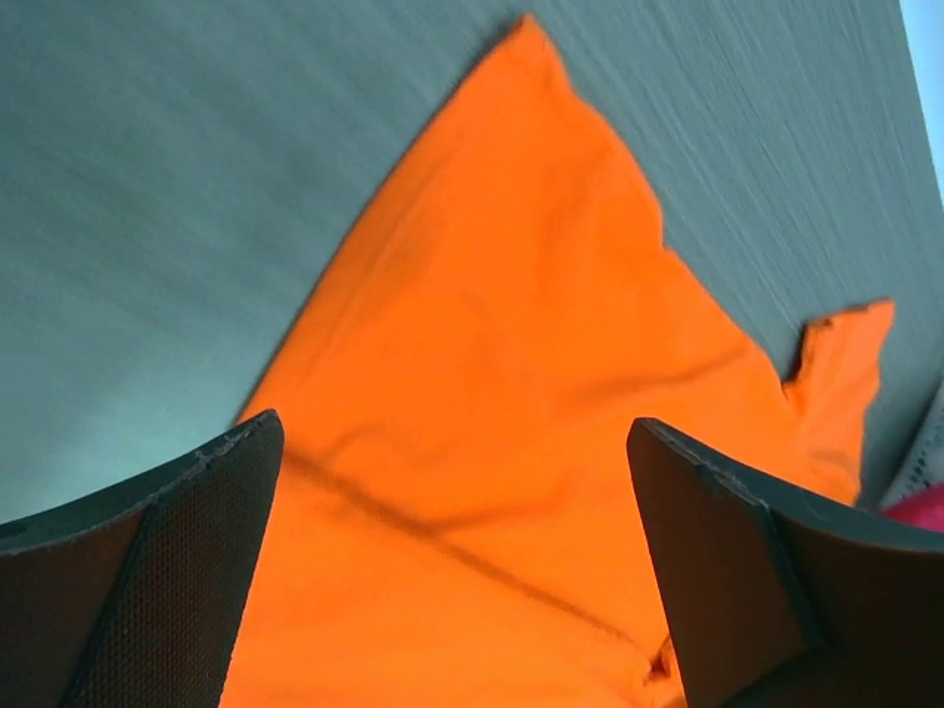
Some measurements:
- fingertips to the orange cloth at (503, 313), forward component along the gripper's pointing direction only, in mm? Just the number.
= 108
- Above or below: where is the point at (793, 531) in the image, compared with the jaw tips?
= Below
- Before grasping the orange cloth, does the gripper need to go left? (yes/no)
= No
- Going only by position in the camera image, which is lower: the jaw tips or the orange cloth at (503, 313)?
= The jaw tips
